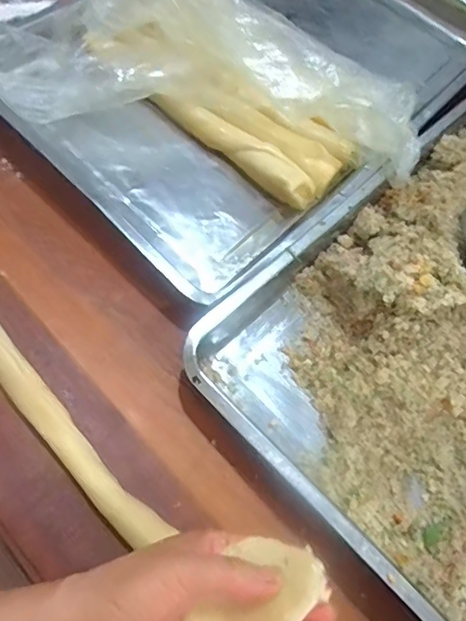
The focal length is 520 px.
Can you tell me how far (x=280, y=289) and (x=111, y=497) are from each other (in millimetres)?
240

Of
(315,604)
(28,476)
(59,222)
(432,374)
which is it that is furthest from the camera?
(59,222)

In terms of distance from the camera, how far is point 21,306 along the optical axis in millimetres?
488

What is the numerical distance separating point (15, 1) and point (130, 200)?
1.165 feet

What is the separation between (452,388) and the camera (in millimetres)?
478

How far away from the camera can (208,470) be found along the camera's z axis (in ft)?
1.476

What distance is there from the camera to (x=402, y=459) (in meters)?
0.462

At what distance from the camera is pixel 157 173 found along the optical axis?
588 mm

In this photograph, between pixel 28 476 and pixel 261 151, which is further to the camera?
pixel 261 151

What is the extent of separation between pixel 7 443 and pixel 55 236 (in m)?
0.207

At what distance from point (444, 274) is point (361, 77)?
237mm

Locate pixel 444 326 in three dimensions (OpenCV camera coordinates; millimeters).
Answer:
(190, 14, 474)

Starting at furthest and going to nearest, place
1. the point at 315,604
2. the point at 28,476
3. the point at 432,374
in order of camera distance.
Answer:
the point at 432,374
the point at 28,476
the point at 315,604

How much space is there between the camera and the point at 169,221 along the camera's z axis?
543mm

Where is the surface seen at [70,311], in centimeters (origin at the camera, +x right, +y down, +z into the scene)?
(-15.2, 0.1, 49.0)

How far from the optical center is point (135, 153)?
57.5 cm

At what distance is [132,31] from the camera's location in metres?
0.583

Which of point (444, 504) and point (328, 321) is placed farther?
point (328, 321)

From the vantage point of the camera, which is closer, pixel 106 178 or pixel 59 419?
pixel 59 419

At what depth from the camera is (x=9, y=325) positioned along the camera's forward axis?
476 millimetres

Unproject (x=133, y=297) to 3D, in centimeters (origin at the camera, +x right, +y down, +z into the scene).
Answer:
(-9.5, -1.3, 50.0)

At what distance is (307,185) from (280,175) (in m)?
0.032

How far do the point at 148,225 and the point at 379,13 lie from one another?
49.5 cm
